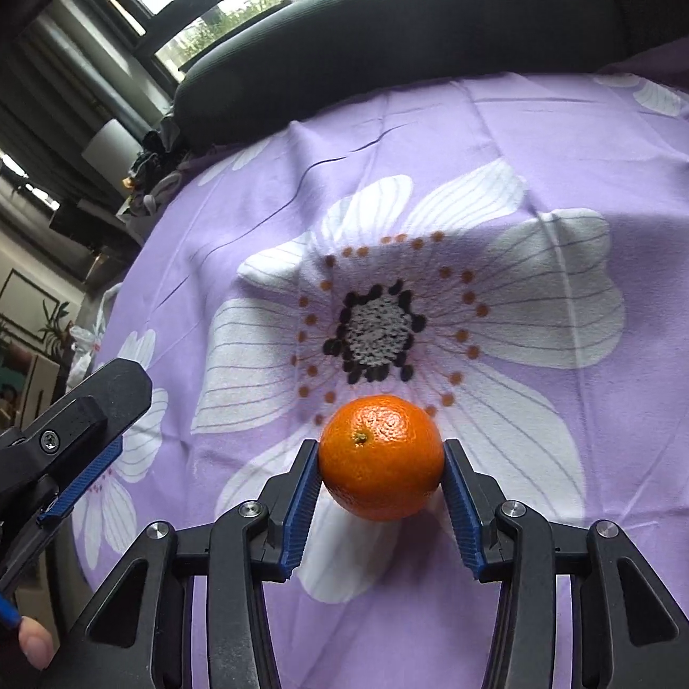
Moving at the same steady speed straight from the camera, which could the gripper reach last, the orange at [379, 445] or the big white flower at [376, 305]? The big white flower
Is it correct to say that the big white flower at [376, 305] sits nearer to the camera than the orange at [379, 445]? No
